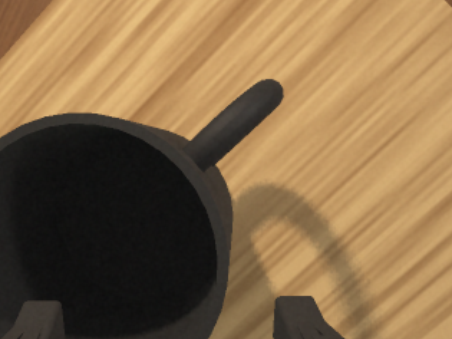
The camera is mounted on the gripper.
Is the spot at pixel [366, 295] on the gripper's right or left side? Right, that's it.
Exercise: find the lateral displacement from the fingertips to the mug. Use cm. Estimate: 3.0 cm left.
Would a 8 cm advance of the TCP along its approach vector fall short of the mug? Yes
